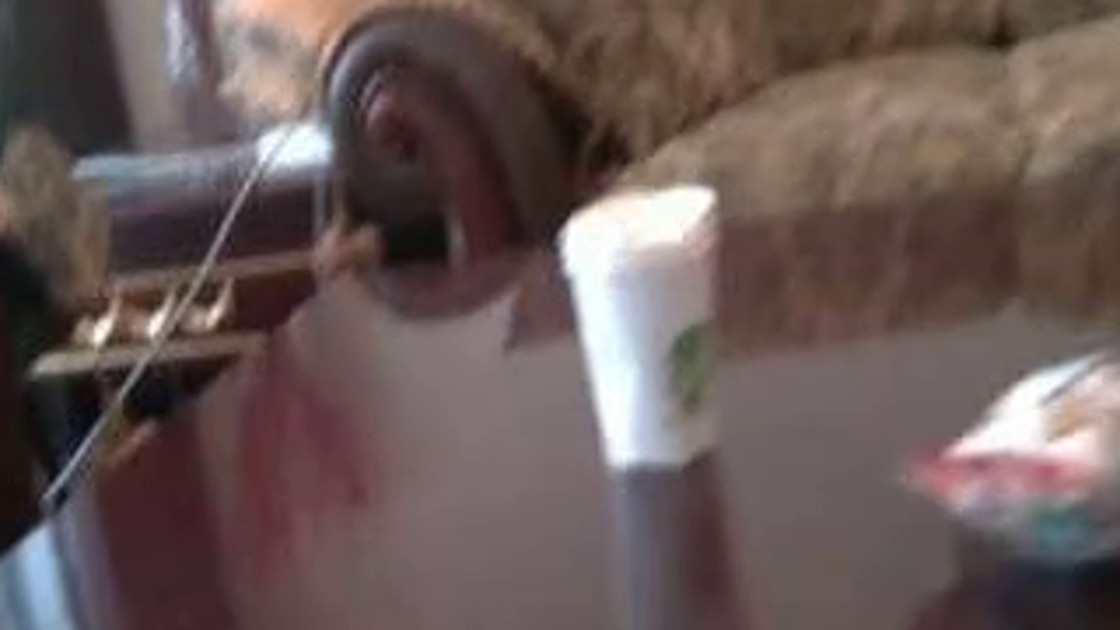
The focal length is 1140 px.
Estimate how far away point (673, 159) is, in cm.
144.8
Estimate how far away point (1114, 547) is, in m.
0.409
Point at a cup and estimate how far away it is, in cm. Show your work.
Pixel: (635, 250)
Opposite edges: (579, 327), (712, 327)
Size in the image = 712 − 579 = 133 px
Physical size ≈ 6.5 cm
Depth = focal length × physical size ÷ size in the image = 1140 × 6.5 ÷ 133 = 55.7 cm
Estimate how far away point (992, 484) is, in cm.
42.0
